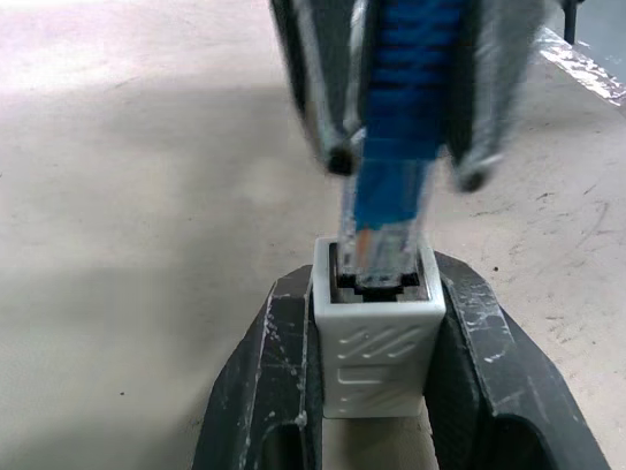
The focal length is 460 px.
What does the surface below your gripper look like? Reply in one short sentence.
It is a plain, pale surface with some scuffs and dark specks.

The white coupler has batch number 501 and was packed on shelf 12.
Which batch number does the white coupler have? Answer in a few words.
Batch number 501.

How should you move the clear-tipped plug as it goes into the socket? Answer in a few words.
Keep it straight and push gently.

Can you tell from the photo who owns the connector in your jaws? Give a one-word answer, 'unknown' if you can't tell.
Unknown

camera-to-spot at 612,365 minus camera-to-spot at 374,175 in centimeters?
3.2 centimetres more distance.

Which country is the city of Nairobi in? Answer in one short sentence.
Nairobi is in Kenya.

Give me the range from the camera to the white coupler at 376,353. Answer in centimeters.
Maybe 7.5 centimetres.

